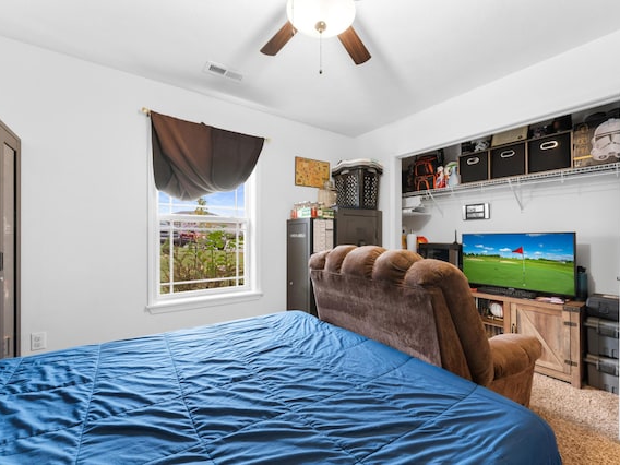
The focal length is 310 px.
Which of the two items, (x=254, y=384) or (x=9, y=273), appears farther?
(x=9, y=273)

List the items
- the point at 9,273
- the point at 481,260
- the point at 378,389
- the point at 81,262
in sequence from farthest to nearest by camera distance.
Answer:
the point at 481,260, the point at 81,262, the point at 9,273, the point at 378,389

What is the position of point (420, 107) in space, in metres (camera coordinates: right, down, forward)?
(1.18, -1.33, 3.26)

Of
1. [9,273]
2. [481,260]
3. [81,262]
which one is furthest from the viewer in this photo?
[481,260]

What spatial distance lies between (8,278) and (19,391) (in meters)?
1.47

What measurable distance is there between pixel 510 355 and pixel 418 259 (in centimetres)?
72

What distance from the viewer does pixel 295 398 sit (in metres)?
1.02

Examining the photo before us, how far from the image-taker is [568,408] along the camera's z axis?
2199 mm

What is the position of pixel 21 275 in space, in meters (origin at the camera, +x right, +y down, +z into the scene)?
(-2.07, 0.31, 2.30)

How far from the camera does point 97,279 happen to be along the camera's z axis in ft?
8.45

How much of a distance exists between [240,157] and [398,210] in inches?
76.9

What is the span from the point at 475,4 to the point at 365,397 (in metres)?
2.22

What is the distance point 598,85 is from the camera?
208 centimetres

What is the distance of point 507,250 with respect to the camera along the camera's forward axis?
10.4ft

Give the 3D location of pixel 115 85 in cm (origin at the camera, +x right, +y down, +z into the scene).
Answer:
(-163, -123, 266)

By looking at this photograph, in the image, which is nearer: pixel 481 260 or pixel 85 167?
pixel 85 167

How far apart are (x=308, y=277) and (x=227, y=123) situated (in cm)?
180

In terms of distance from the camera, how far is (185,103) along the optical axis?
299 centimetres

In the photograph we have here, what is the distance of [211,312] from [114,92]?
2.13m

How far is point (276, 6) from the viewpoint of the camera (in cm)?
188

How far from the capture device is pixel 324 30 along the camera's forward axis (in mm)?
1661

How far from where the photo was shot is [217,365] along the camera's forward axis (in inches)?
51.3
